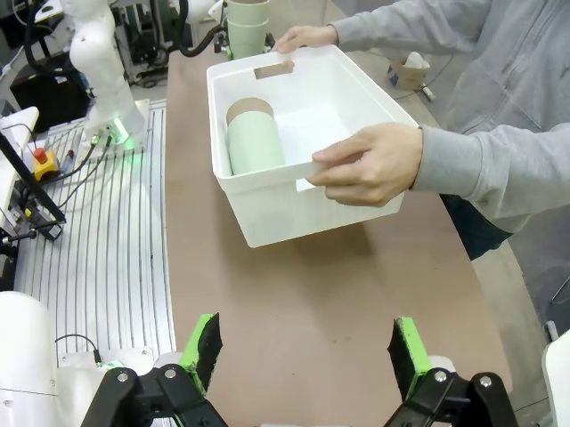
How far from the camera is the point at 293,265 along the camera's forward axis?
23.01 inches

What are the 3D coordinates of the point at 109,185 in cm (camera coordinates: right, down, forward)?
(-50.7, -11.1, 82.4)

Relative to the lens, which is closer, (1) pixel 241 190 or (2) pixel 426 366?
(2) pixel 426 366

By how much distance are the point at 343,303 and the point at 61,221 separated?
26.03 inches

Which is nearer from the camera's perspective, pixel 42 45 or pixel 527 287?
pixel 527 287

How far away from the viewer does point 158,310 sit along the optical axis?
0.660 meters

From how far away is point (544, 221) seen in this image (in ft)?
5.941

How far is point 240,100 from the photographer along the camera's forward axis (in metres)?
0.592

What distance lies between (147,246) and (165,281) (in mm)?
107

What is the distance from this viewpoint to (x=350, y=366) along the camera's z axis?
0.496m

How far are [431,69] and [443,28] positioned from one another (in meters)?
2.576

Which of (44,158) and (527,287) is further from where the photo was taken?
(527,287)

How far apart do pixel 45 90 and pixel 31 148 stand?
1.418m

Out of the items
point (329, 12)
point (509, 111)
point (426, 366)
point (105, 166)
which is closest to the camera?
point (426, 366)

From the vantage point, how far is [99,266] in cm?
70.5

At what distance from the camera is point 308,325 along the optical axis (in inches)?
20.84

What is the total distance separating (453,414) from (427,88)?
287.0cm

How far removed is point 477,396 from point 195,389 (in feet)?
0.283

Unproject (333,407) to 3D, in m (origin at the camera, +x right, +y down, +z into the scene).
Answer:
(0.079, 0.301, 0.459)

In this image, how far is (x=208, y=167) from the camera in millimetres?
689

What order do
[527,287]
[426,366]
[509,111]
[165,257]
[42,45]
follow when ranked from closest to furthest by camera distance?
[426,366], [509,111], [165,257], [527,287], [42,45]

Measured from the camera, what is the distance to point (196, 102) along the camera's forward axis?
802mm

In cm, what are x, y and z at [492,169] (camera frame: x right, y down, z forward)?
(24.9, -6.5, 32.2)
